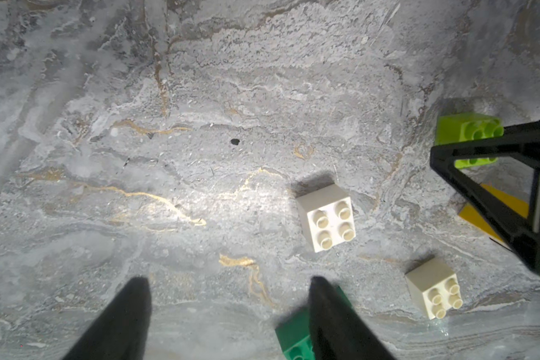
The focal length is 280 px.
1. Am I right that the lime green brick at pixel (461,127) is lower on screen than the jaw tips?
No.
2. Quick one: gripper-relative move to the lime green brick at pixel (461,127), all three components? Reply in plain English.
You'd move 0.159 m to the right, 0.008 m up and 0.113 m forward.
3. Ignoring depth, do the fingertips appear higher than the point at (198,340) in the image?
Yes.
